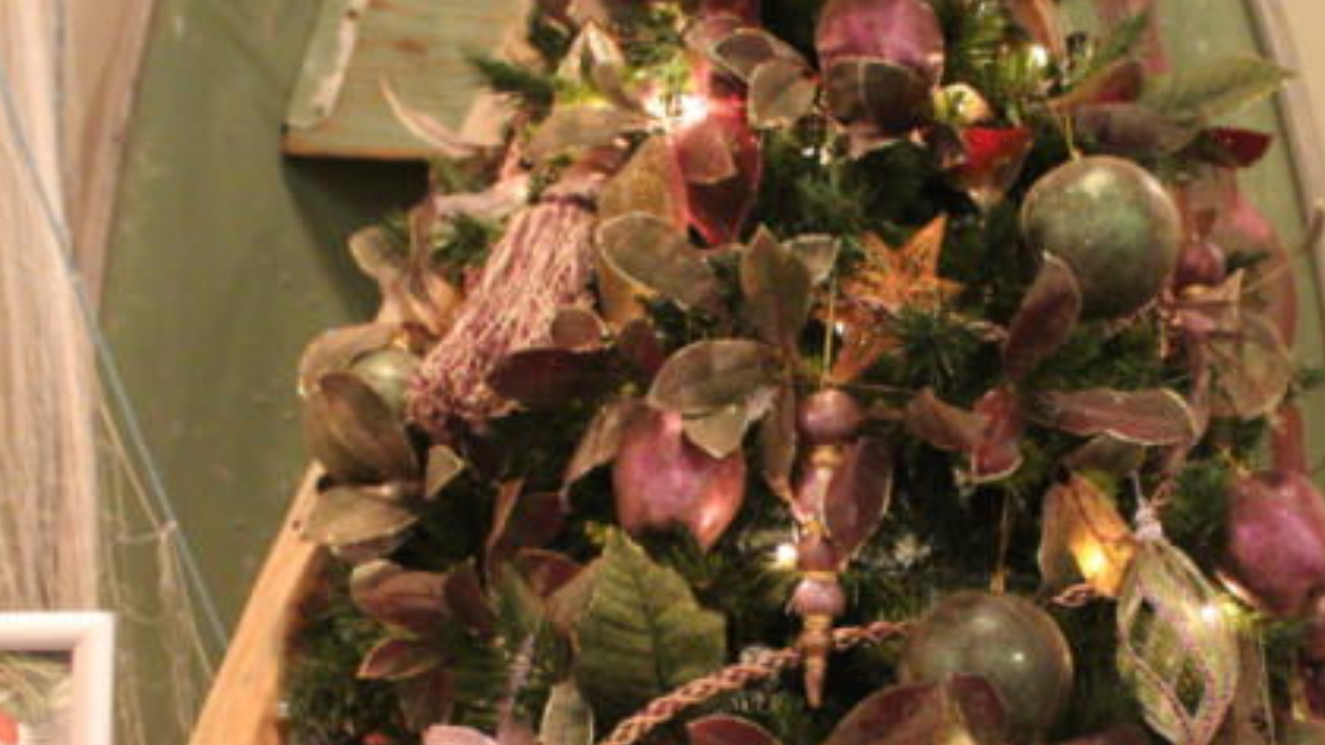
Checking: how far is the light green ornament ball seen at (x=995, y=658) from my camera right now, in metres? Tell me briefly. 1.63 m.
How far are the spot at pixel (x=1279, y=572) and the light green ornament ball seen at (x=995, y=658) from each other, in metres? Tell me briefly. About 0.32 m.
If I drew a straight line from the spot at pixel (x=856, y=418) to the spot at pixel (x=888, y=74), how long would it be, in metres? Tell me briefly. ~0.24 m
what depth is the spot at pixel (x=1279, y=572) at
Report lengths in metres. Answer in a sentence. It's roughly 1.86 m from the lens.
How far away does the spot at pixel (x=888, y=74) sit from the point where this was shot, in metres? Tell me briefly. Maybe 1.76 m.
Can you tell how far the spot at pixel (x=929, y=547) is from the camera, in metres? Tell me briefly. Around 1.81 m.
In this picture, how far from the camera is the spot at pixel (x=856, y=418), in metres? Answer in a sentence. It's 1.71 m away.
